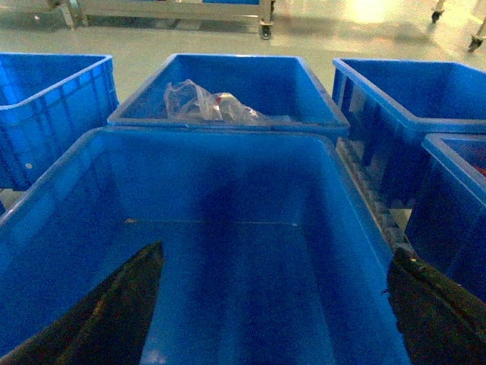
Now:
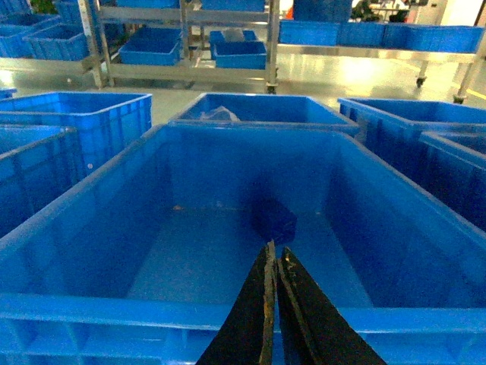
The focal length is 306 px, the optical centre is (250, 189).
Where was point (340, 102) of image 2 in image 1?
[336, 65]
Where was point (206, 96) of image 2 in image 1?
[176, 58]
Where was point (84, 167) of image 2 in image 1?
[22, 167]
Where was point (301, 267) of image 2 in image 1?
on the gripper
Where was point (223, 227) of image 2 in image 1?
[180, 251]
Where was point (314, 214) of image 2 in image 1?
[289, 228]
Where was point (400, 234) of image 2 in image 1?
[374, 333]
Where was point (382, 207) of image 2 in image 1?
[357, 278]
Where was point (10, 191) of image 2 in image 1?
out of view
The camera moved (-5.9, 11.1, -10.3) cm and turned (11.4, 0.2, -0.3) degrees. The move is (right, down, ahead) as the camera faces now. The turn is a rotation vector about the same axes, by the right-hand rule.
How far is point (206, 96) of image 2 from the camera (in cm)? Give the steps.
Match in image 1: (176, 58)
Lens distortion: small
Corrected for the turn = (176, 58) rotated by (-11.4, -0.2, 0.3) degrees = (180, 125)
Shift in y = 125 - 96 = 29 px
Pixels from centre = 125 - 189 = -64 px
Depth = (focal length * move down - pixels from centre * move ahead) / shift = (306 * 11.1 - (-64) * (-10.3)) / 29 = (3396.6 - 659.2) / 29 = 2737.4 / 29 = 94.4 cm
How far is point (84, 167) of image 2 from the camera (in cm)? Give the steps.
Match in image 1: (22, 167)
Lens distortion: small
Corrected for the turn = (22, 167) rotated by (-11.4, -0.2, 0.3) degrees = (19, 227)
Shift in x = 19 - 84 = -65 px
Pixels from centre = 19 - 250 = -231 px
Depth = (focal length * move right - pixels from centre * move ahead) / shift = (306 * (-5.9) - (-231) * (-10.3)) / (-65) = (-1805.4 - 2379.3) / (-65) = -4184.7 / (-65) = 64.4 cm
